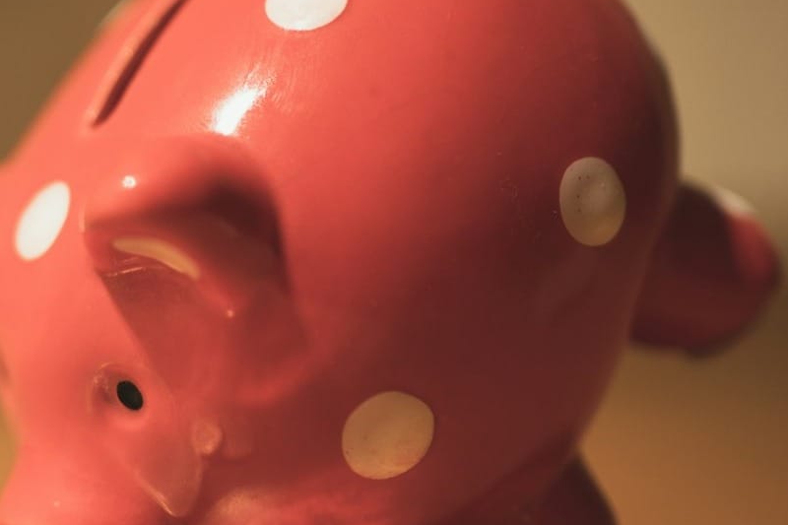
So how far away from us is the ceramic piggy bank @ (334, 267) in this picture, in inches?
approximately 10.0in

